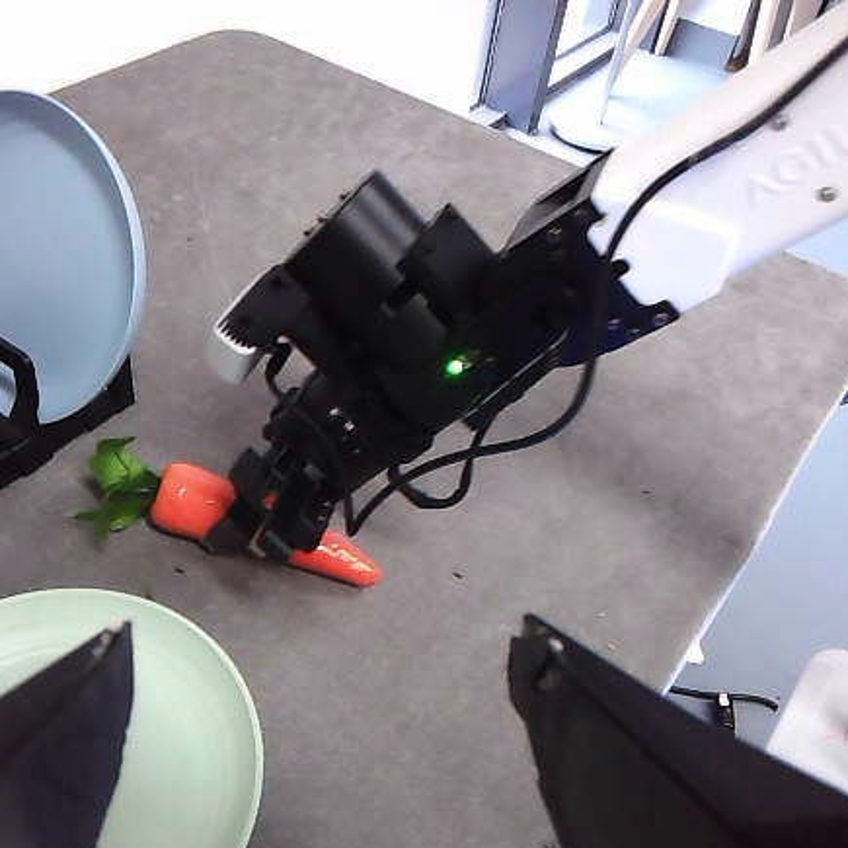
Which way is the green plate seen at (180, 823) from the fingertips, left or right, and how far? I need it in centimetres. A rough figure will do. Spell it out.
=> Seven centimetres to the left
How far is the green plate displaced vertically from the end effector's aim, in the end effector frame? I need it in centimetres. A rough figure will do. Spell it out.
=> Twenty-three centimetres down
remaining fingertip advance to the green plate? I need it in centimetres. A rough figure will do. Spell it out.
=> Twenty-two centimetres
